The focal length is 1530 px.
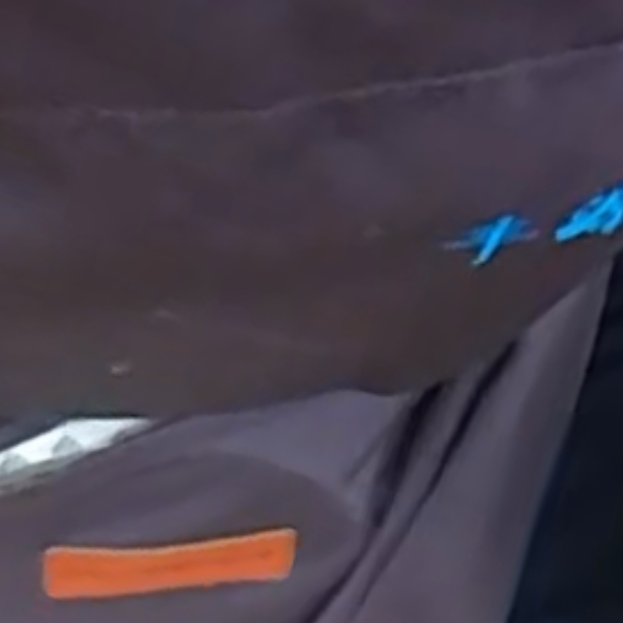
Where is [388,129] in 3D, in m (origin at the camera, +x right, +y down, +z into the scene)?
(0.012, -0.029, 0.247)

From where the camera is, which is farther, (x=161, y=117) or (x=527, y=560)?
(x=527, y=560)

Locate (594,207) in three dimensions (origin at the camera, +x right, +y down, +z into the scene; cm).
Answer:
(5.0, -1.8, 28.0)

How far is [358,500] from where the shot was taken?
426 millimetres

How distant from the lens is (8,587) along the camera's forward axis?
16.39 inches

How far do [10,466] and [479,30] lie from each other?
0.21 meters

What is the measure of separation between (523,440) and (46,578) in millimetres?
139

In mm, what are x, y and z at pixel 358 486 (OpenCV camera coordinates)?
(13, 49, 423)

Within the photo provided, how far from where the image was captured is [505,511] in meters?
0.43

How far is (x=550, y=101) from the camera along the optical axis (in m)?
0.25

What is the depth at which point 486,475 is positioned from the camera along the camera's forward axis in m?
0.43

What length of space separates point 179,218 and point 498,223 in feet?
0.19

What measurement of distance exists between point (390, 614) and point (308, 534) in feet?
0.11

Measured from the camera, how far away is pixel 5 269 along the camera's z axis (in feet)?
0.92

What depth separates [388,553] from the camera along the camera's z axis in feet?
1.41

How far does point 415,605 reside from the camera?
0.43 m

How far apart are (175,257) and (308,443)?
0.14 metres

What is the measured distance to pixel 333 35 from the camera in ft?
0.71

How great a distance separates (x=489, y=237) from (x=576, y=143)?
0.02 metres
